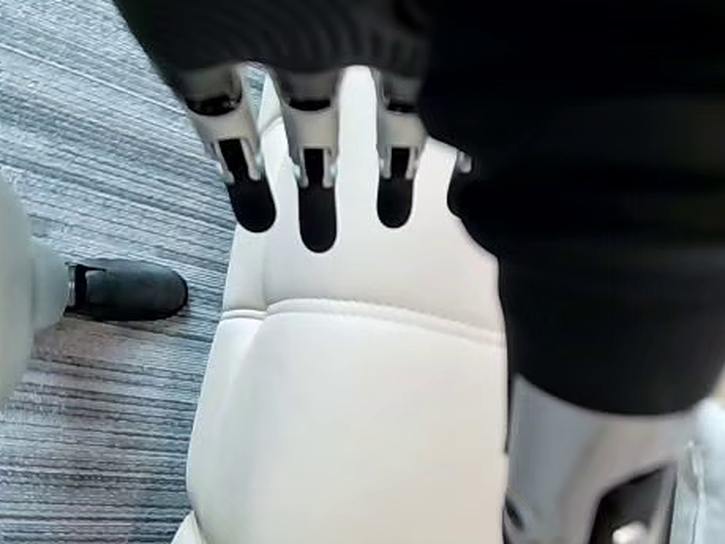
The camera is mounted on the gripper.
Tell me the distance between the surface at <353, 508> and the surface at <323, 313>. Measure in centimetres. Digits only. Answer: 11.1
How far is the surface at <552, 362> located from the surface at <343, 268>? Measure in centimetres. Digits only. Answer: 23.1
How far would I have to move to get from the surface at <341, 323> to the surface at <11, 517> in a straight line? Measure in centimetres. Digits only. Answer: 48.7
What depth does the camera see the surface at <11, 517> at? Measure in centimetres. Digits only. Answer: 50.0
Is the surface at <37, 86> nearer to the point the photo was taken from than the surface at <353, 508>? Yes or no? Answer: no
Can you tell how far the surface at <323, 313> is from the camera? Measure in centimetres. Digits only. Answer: 28.8
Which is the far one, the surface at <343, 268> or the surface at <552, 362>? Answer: surface at <343, 268>
